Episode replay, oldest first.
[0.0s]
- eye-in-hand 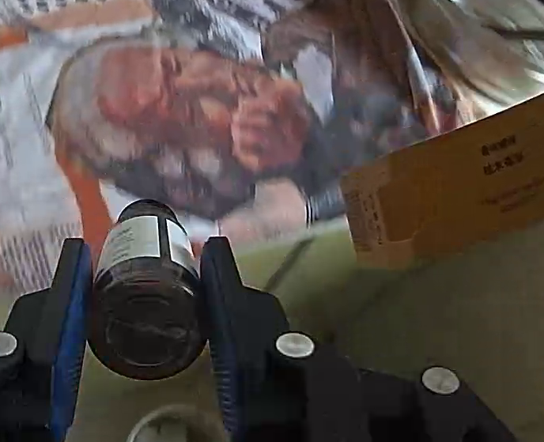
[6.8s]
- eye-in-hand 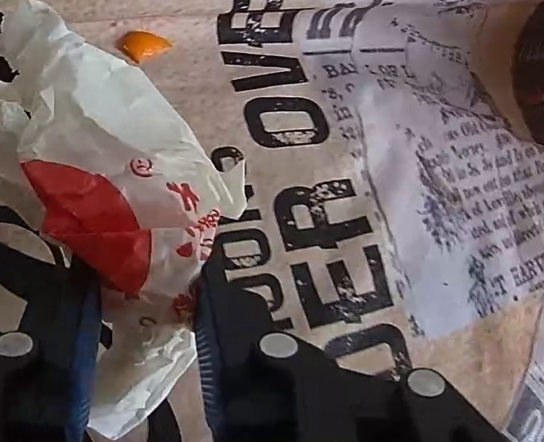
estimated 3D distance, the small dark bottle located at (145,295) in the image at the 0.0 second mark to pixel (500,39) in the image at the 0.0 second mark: 45.5 centimeters.
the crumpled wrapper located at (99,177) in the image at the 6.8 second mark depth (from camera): 9.5 centimeters.
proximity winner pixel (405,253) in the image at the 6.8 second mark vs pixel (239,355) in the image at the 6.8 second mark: Pixel (239,355) in the image at the 6.8 second mark.
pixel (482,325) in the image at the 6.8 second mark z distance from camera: 18.6 centimeters.
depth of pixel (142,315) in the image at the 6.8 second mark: 10.2 centimeters.
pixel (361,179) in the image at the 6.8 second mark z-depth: 19.1 centimeters.
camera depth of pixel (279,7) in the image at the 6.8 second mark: 18.4 centimeters.
